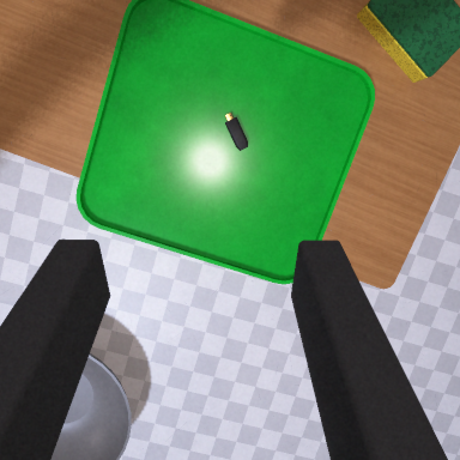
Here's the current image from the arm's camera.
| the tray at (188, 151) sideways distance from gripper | 0.03m to the left. |
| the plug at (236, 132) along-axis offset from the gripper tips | 0.29m. |
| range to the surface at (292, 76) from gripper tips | 0.33m. |
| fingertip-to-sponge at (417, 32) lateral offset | 0.20m to the right. |
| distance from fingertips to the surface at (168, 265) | 0.32m. |
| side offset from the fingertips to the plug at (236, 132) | 0.02m to the right. |
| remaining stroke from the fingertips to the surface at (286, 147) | 0.29m. |
